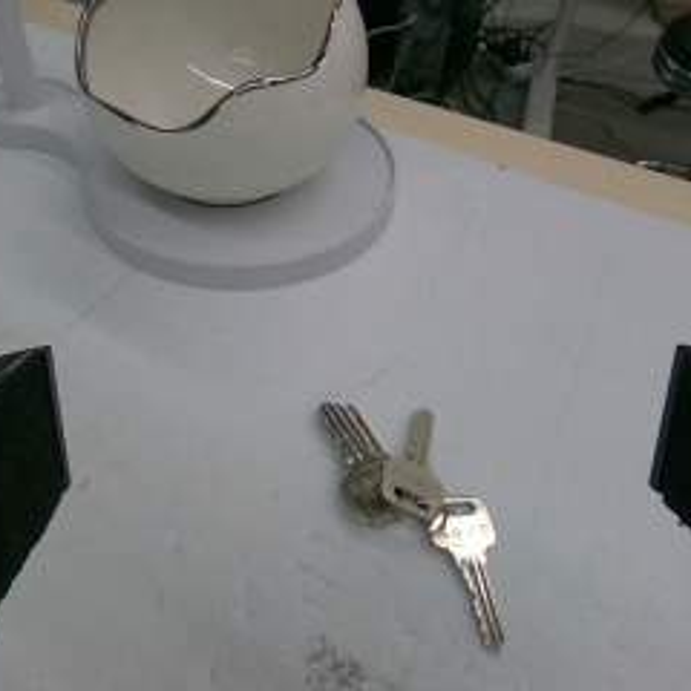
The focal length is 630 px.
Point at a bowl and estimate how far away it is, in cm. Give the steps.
Pixel: (217, 136)
Edge pixels: (87, 102), (358, 102)
Apparent span = 358 - 87 = 271 px
True span ~ 11.7 cm
Distance from the camera = focal length * true span / apparent span = 630 * 11.7 / 271 = 27.2 cm
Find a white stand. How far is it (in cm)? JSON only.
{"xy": [272, 243], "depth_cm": 29.5}
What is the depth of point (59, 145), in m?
0.355
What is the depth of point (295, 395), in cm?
25.7
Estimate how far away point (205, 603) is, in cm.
20.3
